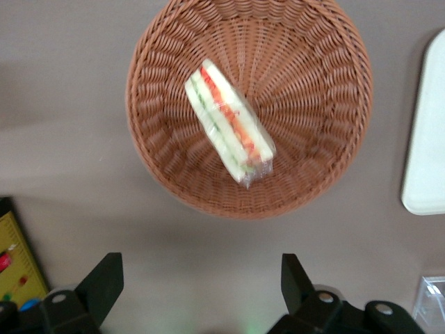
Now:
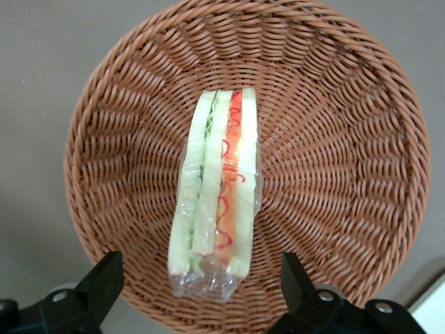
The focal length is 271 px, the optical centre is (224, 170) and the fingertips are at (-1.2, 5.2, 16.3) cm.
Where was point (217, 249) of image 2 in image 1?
[249, 155]
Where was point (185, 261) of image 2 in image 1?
[240, 171]
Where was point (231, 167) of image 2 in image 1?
[228, 112]
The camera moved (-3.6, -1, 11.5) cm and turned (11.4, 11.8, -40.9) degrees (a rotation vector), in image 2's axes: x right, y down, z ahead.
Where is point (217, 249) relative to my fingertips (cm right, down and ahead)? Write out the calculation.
Match in image 1: (249, 155)
Lens distortion: small
Corrected for the turn = (249, 155) rotated by (-11.4, -11.8, 40.9) degrees = (182, 206)
Parallax in y = 206 - 249 = -43 px
Pixels from centre = 206 - 170 = 36 px
Depth = (focal length × move down - pixels from centre × move ahead) / parallax = (271 × (-1) - 36 × 11.5) / (-43) = (-271 - 414) / (-43) = -685 / (-43) = 15.9 cm
Right of the camera = (x - centre x) × depth / focal length = (217 - 224) × 15.9 / 271 = -0.4 cm
Down from the camera = (y - centre y) × depth / focal length = (249 - 170) × 15.9 / 271 = 4.6 cm
From the fingertips = (right, down, depth) - fingertips = (-0.4, 4.6, 15.9) - (-1.2, 5.2, 16.3) = (0.8, -0.6, -0.4) cm
Is that point where the fingertips would close? yes
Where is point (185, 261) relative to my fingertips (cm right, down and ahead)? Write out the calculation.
Match in image 1: (240, 171)
Lens distortion: small
Corrected for the turn = (240, 171) rotated by (-11.4, -11.8, 40.9) degrees = (164, 213)
Parallax in y = 213 - 261 = -48 px
Pixels from centre = 213 - 170 = 43 px
Depth = (focal length × move down - pixels from centre × move ahead) / parallax = (271 × (-1) - 43 × 11.5) / (-48) = (-271 - 494.5) / (-48) = -765.5 / (-48) = 15.9 cm
Right of the camera = (x - centre x) × depth / focal length = (185 - 224) × 15.9 / 271 = -2.3 cm
Down from the camera = (y - centre y) × depth / focal length = (261 - 170) × 15.9 / 271 = 5.3 cm
From the fingertips = (right, down, depth) - fingertips = (-2.3, 5.3, 15.9) - (-1.2, 5.2, 16.3) = (-1.1, 0.1, -0.4) cm
Is that point where the fingertips would close? yes
